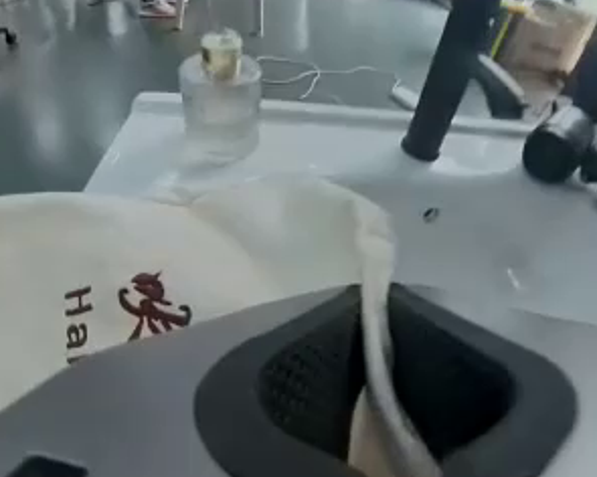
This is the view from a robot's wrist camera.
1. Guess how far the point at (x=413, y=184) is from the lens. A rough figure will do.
27 cm
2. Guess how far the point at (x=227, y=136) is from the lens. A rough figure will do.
24 cm
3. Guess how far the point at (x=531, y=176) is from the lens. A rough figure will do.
29 cm
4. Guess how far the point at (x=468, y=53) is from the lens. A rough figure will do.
19 cm
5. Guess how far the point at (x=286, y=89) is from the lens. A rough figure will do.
120 cm
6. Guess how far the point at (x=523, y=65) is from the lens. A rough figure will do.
172 cm
